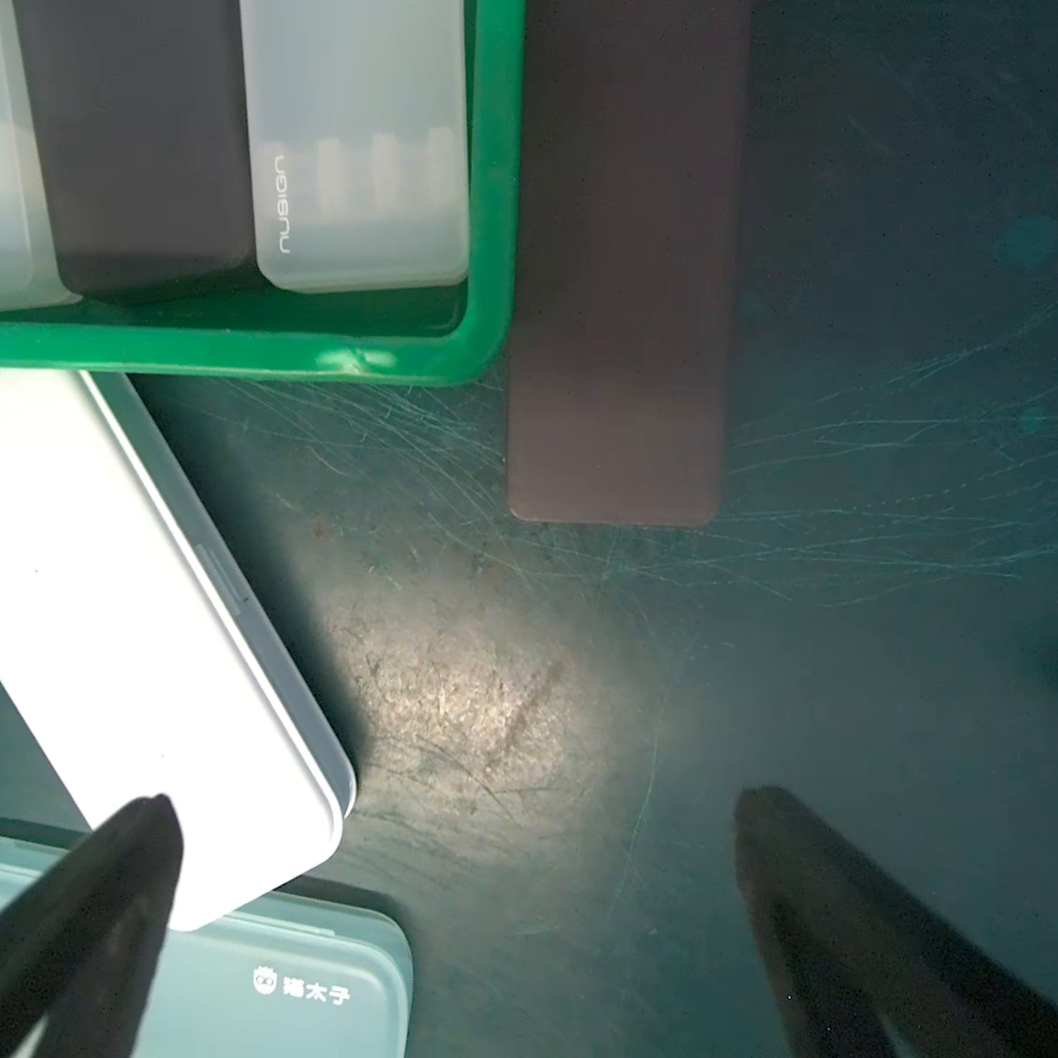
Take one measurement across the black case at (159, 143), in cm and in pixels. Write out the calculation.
Real size ~ 6.9 cm
Opposite edges: (38, 152), (247, 137)
Size in pixels = sqrt((247 - 38)**2 + (152 - 137)**2) = 210 px
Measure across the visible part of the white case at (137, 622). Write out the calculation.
Real size ~ 9.3 cm
Opposite edges: (12, 698), (234, 565)
Size in pixels = sqrt((234 - 12)**2 + (698 - 565)**2) = 259 px
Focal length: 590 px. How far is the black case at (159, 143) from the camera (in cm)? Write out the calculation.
Depth = focal length * real size / size in pixels = 590 * 6.9 / 210 = 19.4 cm
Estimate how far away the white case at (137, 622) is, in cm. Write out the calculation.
Depth = focal length * real size / size in pixels = 590 * 9.3 / 259 = 21.2 cm
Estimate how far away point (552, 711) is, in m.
0.227
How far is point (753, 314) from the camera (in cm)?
20.1
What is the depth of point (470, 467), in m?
0.217
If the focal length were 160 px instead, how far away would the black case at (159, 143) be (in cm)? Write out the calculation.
Depth = focal length * real size / size in pixels = 160 * 6.9 / 210 = 5.3 cm
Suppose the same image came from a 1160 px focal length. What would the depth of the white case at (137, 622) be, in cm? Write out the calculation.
Depth = focal length * real size / size in pixels = 1160 * 9.3 / 259 = 41.7 cm
